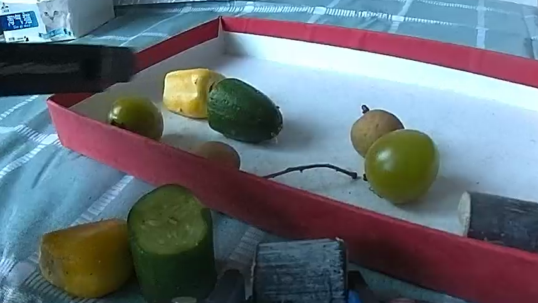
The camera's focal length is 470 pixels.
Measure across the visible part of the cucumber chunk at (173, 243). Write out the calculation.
Physical size ≈ 3.1 cm
Edge pixels: (130, 247), (213, 240)
Apparent size = √((213 − 130)² + (247 − 240)²) = 83 px
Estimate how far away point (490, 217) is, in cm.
15.5
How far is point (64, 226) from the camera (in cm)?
21.8
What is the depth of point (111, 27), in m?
0.532
